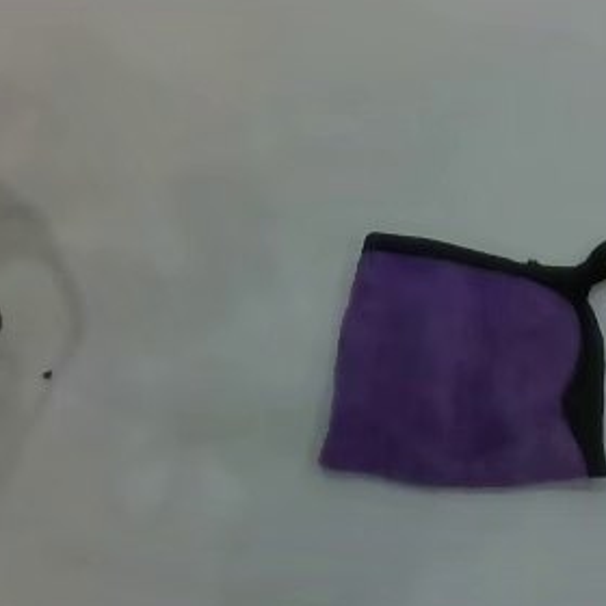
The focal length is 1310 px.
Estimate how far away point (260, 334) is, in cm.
57.9
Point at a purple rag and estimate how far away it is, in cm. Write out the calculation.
Pixel: (470, 351)
Endpoints: (344, 330), (602, 371)
Span in the image = √((602 - 344)² + (371 - 330)²) = 261 px
True span ≈ 11.4 cm
Distance = focal length · true span / span in the image = 1310 · 11.4 / 261 = 57.2 cm
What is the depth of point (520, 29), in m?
0.673
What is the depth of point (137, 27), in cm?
67.4
